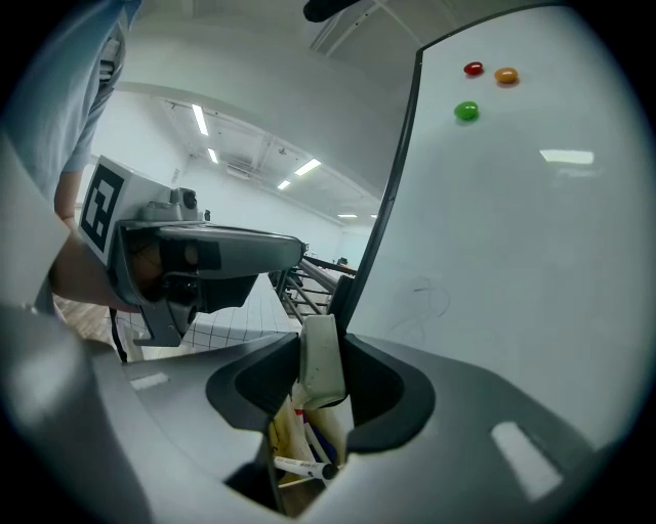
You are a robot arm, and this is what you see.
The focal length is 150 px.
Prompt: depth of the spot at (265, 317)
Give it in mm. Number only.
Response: 712

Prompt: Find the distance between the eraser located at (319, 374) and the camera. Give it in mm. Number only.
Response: 83

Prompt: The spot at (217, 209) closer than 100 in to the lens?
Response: nope

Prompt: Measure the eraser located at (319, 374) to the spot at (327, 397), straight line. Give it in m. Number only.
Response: 0.016

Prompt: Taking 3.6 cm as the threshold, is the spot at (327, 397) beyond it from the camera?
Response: yep

